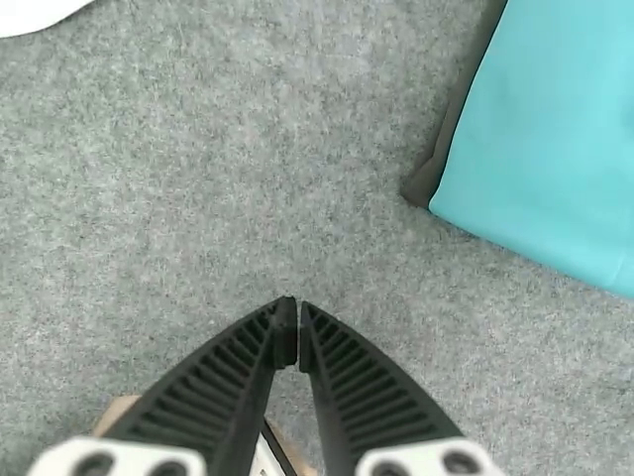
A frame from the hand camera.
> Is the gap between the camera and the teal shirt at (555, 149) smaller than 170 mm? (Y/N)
N
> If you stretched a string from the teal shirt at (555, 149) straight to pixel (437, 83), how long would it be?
72 mm
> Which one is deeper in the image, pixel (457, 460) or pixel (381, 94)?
pixel (381, 94)
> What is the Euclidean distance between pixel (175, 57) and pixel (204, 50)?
15 mm
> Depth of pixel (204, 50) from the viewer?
233 mm
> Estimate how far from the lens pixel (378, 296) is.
260 mm
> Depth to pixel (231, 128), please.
239 mm
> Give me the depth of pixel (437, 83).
252 mm
